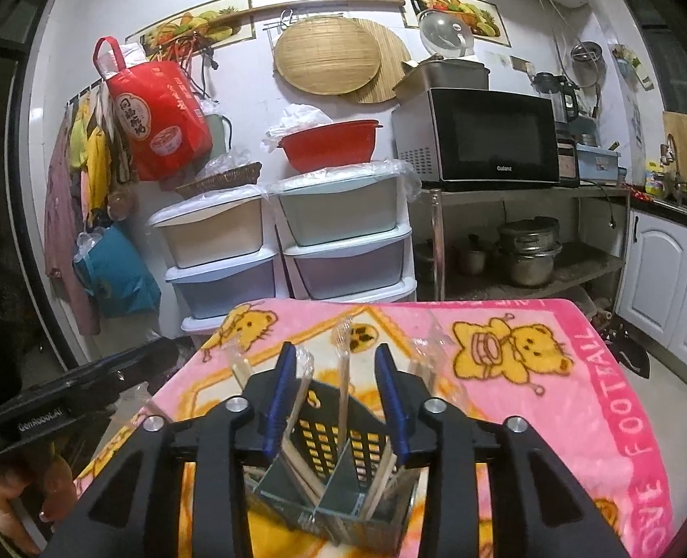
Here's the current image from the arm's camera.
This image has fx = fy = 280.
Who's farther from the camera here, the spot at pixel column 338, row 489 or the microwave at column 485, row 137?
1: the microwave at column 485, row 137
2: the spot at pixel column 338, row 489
1
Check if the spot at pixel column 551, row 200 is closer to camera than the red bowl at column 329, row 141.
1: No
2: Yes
1
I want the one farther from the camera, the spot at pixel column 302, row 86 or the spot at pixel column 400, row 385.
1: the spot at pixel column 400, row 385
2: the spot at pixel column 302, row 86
2
